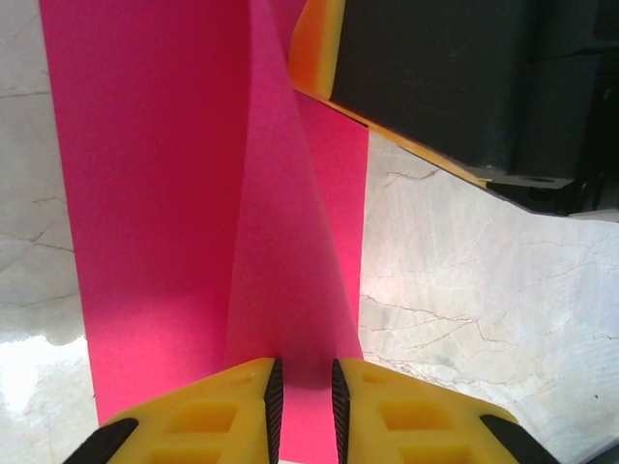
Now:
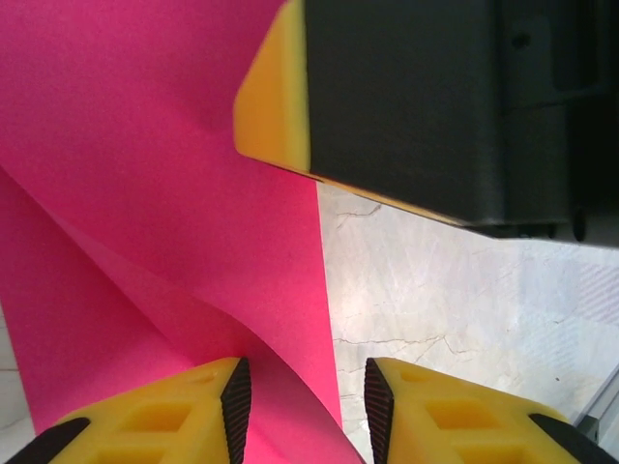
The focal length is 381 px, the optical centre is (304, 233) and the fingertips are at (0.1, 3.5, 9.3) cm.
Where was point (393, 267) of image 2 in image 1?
[436, 237]
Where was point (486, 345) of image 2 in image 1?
[522, 341]
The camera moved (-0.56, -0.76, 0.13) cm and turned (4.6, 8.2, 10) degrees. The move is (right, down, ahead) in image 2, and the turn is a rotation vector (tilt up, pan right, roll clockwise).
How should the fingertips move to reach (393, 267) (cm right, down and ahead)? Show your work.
Same point in image 1: (436, 237)
Lens distortion: small
Corrected for the turn = (436, 237) rotated by (-4.6, -8.2, -10) degrees = (379, 249)
Parallax in y = 249 - 267 = -18 px
Pixels from centre = 249 - 233 = 16 px
Depth = (focal length × move down - pixels from centre × move ahead) / parallax = (381 × (-0.76) - 16 × 0.13) / (-18) = (-289.56 - 2.08) / (-18) = -291.64 / (-18) = 16.2 cm
Right of the camera = (x - centre x) × depth / focal length = (393 - 304) × 16.2 / 381 = 3.8 cm
Down from the camera = (y - centre y) × depth / focal length = (267 - 233) × 16.2 / 381 = 1.4 cm
From the fingertips = (right, down, depth) - fingertips = (3.8, 1.4, 16.2) - (0.1, 3.5, 9.3) = (3.7, -2.1, 6.9) cm
Would closing now pinch that exact spot? no
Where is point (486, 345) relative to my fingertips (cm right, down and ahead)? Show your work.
Same point in image 1: (522, 341)
Lens distortion: small
Corrected for the turn = (522, 341) rotated by (-4.6, -8.2, -10) degrees = (475, 332)
Parallax in y = 332 - 345 = -13 px
Pixels from centre = 332 - 233 = 99 px
Depth = (focal length × move down - pixels from centre × move ahead) / parallax = (381 × (-0.76) - 99 × 0.13) / (-13) = (-289.56 - 12.87) / (-13) = -302.43 / (-13) = 23.3 cm
Right of the camera ≈ 11.3 cm
Down from the camera ≈ 6.9 cm
From the fingertips = (right, down, depth) - fingertips = (11.3, 6.9, 23.3) - (0.1, 3.5, 9.3) = (11.2, 3.4, 14.0) cm
Would closing now pinch that exact spot? no
